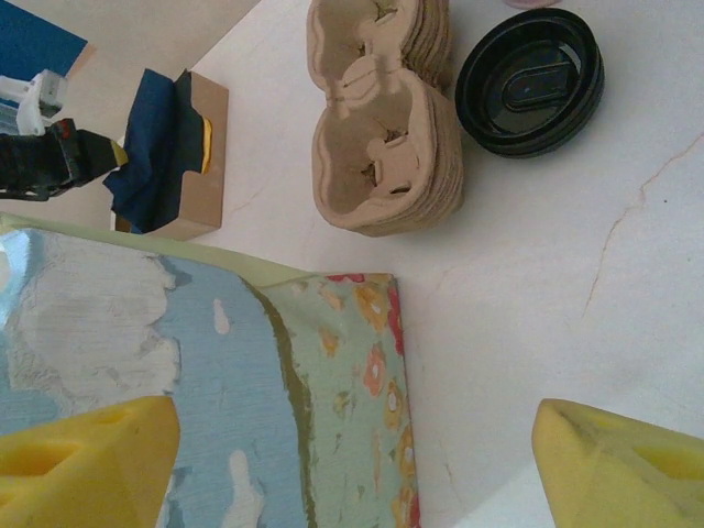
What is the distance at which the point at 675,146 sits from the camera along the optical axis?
251mm

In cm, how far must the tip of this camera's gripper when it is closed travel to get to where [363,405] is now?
18.9

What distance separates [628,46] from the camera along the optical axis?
0.275m

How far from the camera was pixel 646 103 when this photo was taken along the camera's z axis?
0.866 ft

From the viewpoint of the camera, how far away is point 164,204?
0.577 meters

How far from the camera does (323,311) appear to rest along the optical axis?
27.1 centimetres

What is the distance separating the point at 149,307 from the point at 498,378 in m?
0.230

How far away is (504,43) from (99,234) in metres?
0.278

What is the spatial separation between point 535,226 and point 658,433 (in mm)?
243

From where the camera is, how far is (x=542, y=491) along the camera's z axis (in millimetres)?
271

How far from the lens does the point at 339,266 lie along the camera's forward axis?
41.7 centimetres

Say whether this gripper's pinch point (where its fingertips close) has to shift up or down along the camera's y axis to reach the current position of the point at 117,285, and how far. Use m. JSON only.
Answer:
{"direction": "up", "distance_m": 0.024}

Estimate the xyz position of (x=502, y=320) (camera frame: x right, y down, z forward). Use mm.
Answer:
(107, 40, 304)

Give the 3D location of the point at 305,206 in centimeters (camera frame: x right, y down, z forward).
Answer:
(-4.8, -6.2, 46.2)

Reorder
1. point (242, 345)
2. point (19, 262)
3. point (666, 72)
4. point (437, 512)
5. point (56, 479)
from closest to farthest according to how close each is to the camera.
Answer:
point (56, 479), point (19, 262), point (242, 345), point (666, 72), point (437, 512)

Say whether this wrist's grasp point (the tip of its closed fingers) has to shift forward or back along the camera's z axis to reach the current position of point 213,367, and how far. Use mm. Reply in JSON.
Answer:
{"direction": "forward", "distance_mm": 105}

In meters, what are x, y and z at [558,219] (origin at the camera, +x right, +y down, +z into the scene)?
(0.140, -0.030, 0.289)

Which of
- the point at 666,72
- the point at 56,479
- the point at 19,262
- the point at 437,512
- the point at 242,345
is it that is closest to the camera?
the point at 56,479

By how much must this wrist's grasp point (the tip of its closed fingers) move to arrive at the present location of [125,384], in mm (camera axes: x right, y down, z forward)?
(-91, 14, 77)

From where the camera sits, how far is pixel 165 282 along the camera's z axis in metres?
0.203

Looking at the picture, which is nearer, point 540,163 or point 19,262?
point 19,262

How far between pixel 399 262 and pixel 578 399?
167 millimetres

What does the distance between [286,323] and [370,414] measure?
90 millimetres

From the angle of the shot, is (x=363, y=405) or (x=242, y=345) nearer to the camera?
(x=242, y=345)

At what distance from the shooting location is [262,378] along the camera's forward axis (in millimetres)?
214

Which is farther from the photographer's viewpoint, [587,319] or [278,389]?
[587,319]

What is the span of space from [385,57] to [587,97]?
13.4 centimetres
